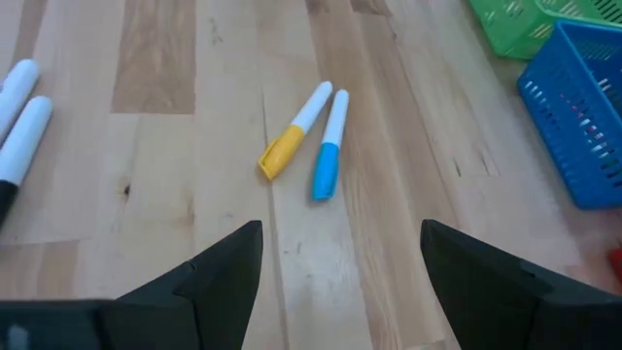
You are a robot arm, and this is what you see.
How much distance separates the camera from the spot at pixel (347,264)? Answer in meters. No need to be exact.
0.18
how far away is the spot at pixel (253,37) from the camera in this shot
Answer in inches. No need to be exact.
9
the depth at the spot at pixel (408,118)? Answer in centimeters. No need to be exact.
24
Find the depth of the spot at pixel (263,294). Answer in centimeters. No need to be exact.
16
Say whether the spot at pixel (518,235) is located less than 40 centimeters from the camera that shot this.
yes
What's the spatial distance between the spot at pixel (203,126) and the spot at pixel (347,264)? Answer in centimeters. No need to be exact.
12
